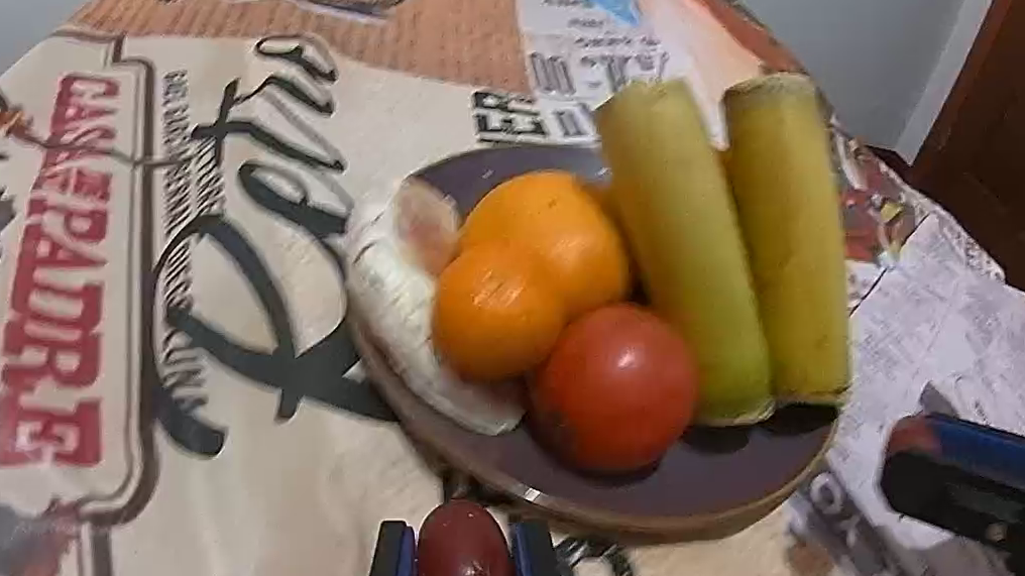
To slide the newspaper-print cloth seen at [54, 430] away from the centre of the photo, which side of it should I push, left or right?
right
Would you need to subtract from the dark round plate seen at [716, 480]'s x-coordinate to reach the centre's x?
yes
